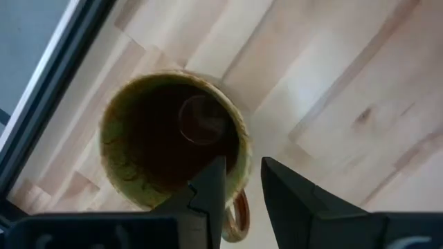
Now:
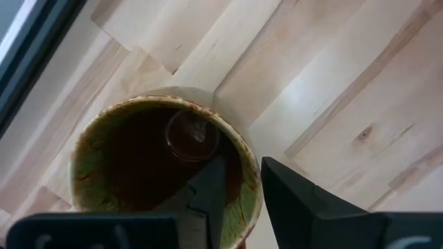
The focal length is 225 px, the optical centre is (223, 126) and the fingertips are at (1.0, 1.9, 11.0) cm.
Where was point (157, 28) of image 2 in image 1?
[169, 28]
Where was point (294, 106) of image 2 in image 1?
[294, 91]
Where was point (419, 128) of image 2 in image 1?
[419, 108]
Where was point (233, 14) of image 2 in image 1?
[233, 11]
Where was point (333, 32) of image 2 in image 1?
[325, 21]
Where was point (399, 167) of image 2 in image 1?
[402, 146]
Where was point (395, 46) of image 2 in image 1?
[389, 29]
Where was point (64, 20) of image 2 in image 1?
[93, 26]
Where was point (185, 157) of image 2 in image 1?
[197, 140]
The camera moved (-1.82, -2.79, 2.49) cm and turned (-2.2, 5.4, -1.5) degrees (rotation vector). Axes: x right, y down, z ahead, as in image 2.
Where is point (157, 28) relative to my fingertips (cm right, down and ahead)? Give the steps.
In image 1: (169, 28)
Lens distortion: small
With the camera's turn undone = (169, 28) rotated by (2.2, -5.4, 1.5) degrees = (148, 13)
Shift in y = 13 - 28 = -15 px
Pixels from centre = 13 - 126 = -113 px
Depth = (focal length · move down - pixels from centre · move ahead) / shift = (225 · (-2.79) - (-113) · 2.49) / (-15) = (-627.75 - (-281.37)) / (-15) = -346.38 / (-15) = 23.1 cm
Right of the camera = (x - centre x) · depth / focal length = (157 - 223) · 23.1 / 225 = -6.8 cm
Down from the camera = (y - centre y) · depth / focal length = (28 - 126) · 23.1 / 225 = -10.1 cm
From the fingertips = (right, down, depth) - fingertips = (-6.8, -10.1, 23.1) - (1.0, 1.9, 11.0) = (-7.8, -12.0, 12.1) cm
Would the fingertips close on that exact spot? no
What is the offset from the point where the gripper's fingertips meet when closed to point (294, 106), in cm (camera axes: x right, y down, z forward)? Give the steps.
In image 1: (294, 91)
Lens distortion: small
With the camera's turn undone = (294, 91) rotated by (2.2, -5.4, 1.5) degrees = (273, 85)
Shift in x = 273 - 294 = -21 px
Pixels from centre = 273 - 223 = 50 px
Depth = (focal length · move right - pixels from centre · move ahead) / shift = (225 · (-1.82) - 50 · 2.49) / (-21) = (-409.5 - 124.5) / (-21) = -534 / (-21) = 25.4 cm
Right of the camera = (x - centre x) · depth / focal length = (294 - 223) · 25.4 / 225 = 8.0 cm
Down from the camera = (y - centre y) · depth / focal length = (106 - 126) · 25.4 / 225 = -2.3 cm
From the fingertips = (right, down, depth) - fingertips = (8.0, -2.3, 25.4) - (1.0, 1.9, 11.0) = (7.0, -4.2, 14.4) cm
Would the fingertips close on that exact spot? no
